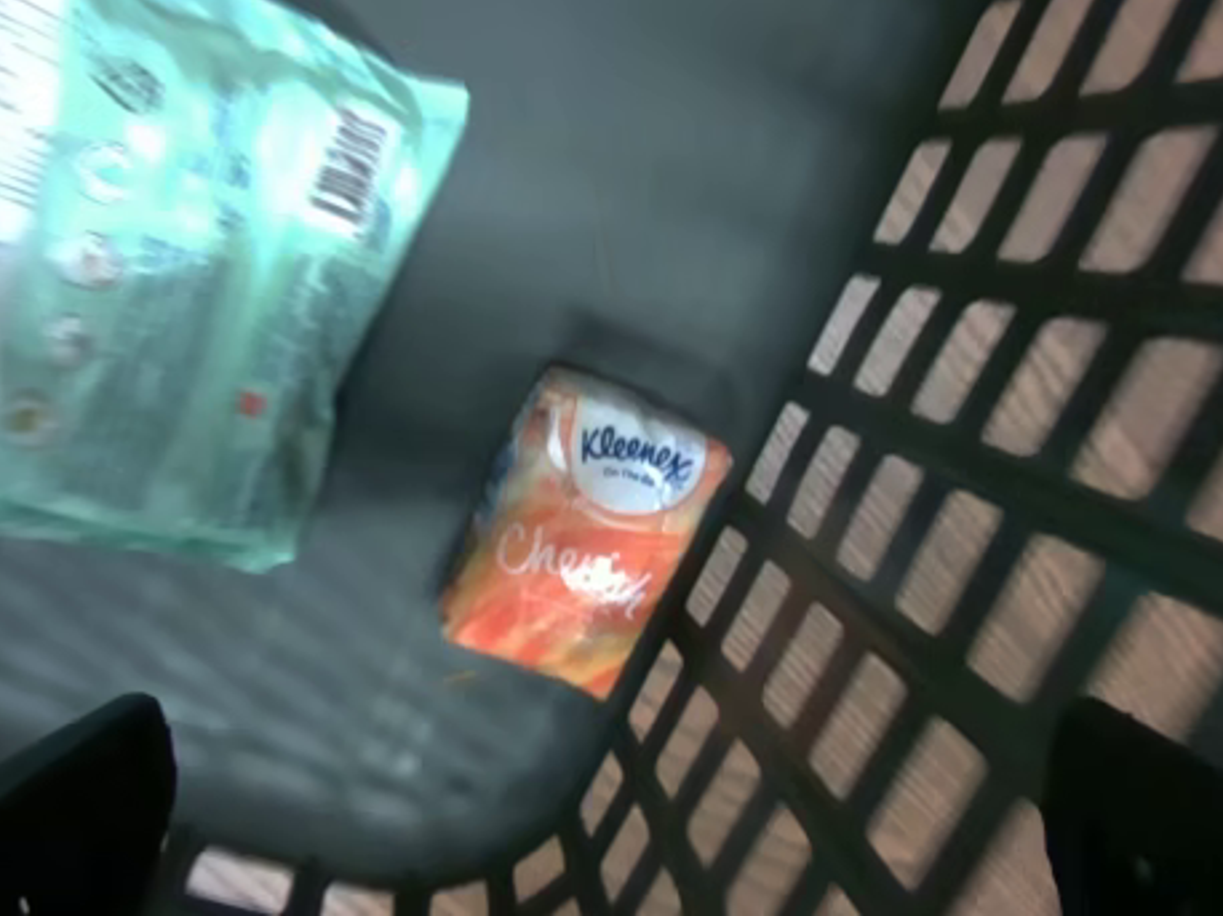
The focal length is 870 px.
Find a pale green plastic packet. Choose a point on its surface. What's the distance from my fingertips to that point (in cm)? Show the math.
Where the fingertips would meet: pixel (587, 744), depth ≈ 9.5 cm
Pale green plastic packet: pixel (252, 145), depth ≈ 18.1 cm
Ahead = object depth − fingertip depth = 18.1 − 9.5 = 8.6 cm
Right of the fingertips ≈ -7.1 cm
Down from the fingertips ≈ -9.5 cm
Distance = √(ahead² + right² + down²) = √(8.6² + (-7.1)² + (-9.5)²) = 14.6 cm
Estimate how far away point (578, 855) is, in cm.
23.6
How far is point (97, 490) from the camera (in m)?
0.188
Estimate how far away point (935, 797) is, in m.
0.144
